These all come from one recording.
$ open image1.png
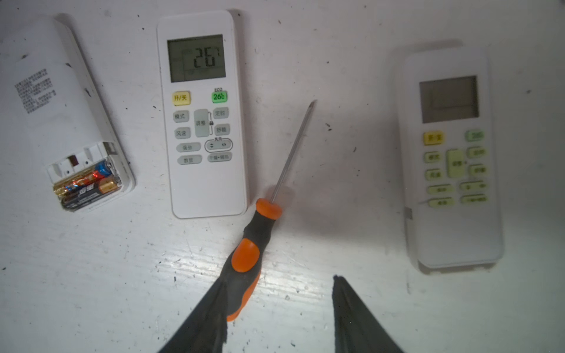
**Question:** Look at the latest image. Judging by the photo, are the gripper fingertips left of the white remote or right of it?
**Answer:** right

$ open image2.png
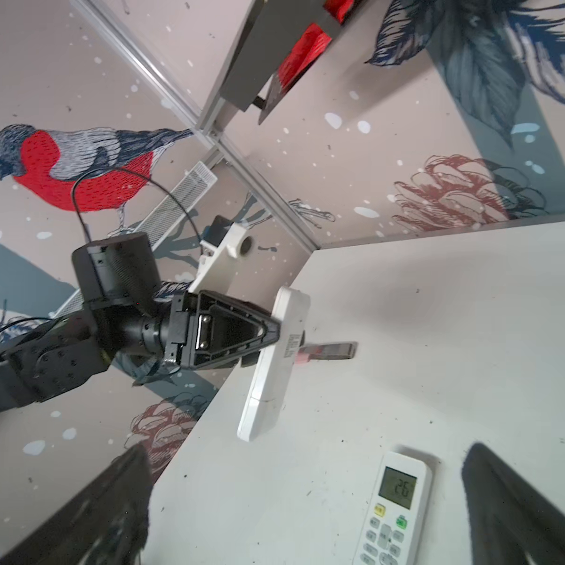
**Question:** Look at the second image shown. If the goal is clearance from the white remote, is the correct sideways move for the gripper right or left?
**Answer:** left

